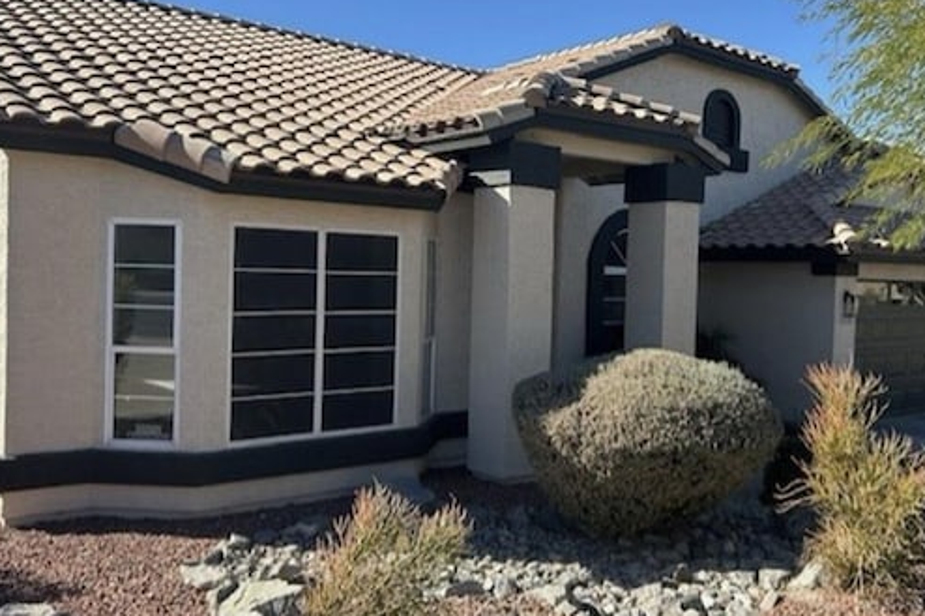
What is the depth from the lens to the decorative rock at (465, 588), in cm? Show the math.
Opposite edges: (445, 590), (484, 588)
True span across the line of sight: about 35.6 cm
Span in the image = sqrt((484 - 445)^2 + (590 - 588)^2) = 39 px
Focal length: about 850 px
Depth = focal length * true span / span in the image = 850 * 35.6 / 39 = 775.9 cm
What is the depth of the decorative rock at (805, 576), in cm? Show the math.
Opposite edges: (817, 562), (789, 591)
True span across the line of sight: about 37.5 cm
Span in the image = sqrt((817 - 789)^2 + (591 - 562)^2) = 40 px
Depth = focal length * true span / span in the image = 850 * 37.5 / 40 = 796.9 cm
